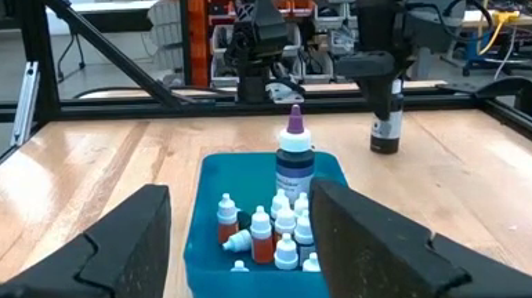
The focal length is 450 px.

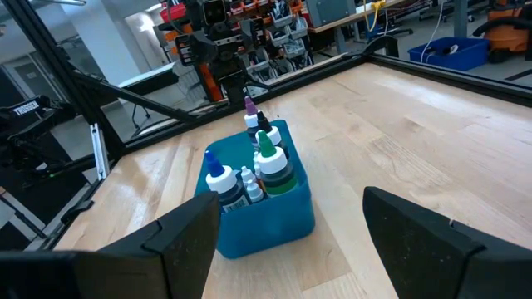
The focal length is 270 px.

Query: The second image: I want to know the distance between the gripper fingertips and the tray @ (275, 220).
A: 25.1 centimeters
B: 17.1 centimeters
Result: B
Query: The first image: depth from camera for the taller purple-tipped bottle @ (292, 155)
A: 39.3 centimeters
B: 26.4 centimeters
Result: A
